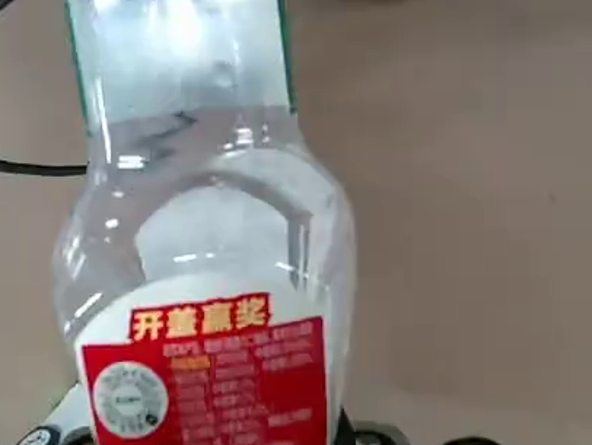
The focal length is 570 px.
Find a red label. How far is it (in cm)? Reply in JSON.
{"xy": [210, 404], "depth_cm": 9.3}
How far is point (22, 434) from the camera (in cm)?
93.8
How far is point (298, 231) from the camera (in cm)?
10.1
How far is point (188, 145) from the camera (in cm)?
10.1
